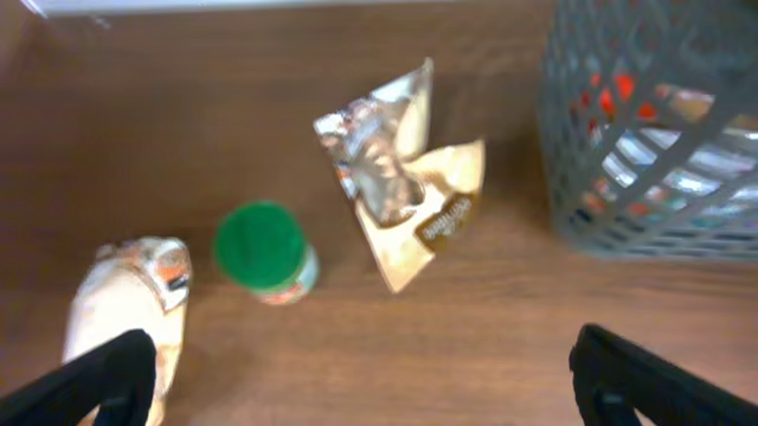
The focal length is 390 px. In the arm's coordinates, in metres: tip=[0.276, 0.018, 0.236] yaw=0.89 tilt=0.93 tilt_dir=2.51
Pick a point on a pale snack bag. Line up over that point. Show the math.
Pale snack bag: pixel (411, 188)
Spot straight below the gripper: (397, 391)
Error right in the picture ≈ 0.015 m
Error up in the picture ≈ 0.170 m
Picture right, in the arm's axes = (cos(yaw), sin(yaw)) = (cos(0.89), sin(0.89)) = (0.629, 0.777)
Picture up, in the arm's axes = (-sin(yaw), cos(yaw)) = (-0.777, 0.629)
Move = error right * picture right + error up * picture up = 0.015 * (0.629, 0.777) + 0.170 * (-0.777, 0.629) = (-0.123, 0.119) m
New position = tip + move = (0.276, 0.018) + (-0.123, 0.119) = (0.153, 0.137) m
Length of the move = sqrt((-0.123)^2 + 0.119^2) = 0.171 m
Lined up already (within 0.02 m)? 0.171 >= 0.02, so no
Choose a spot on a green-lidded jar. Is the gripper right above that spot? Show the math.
Green-lidded jar: pixel (267, 258)
Spot straight below the gripper: (397, 391)
Error right in the picture ≈ -0.095 m
Error up in the picture ≈ 0.087 m
Picture right, in the arm's axes = (cos(yaw), sin(yaw)) = (cos(0.89), sin(0.89)) = (0.629, 0.777)
Picture up, in the arm's axes = (-sin(yaw), cos(yaw)) = (-0.777, 0.629)
Move = error right * picture right + error up * picture up = -0.095 * (0.629, 0.777) + 0.087 * (-0.777, 0.629) = (-0.127, -0.019) m
New position = tip + move = (0.276, 0.018) + (-0.127, -0.019) = (0.149, -0.001) m
Length of the move = sqrt((-0.127)^2 + (-0.019)^2) = 0.128 m
Lined up (within 0.02 m)? 0.128 >= 0.02, so no
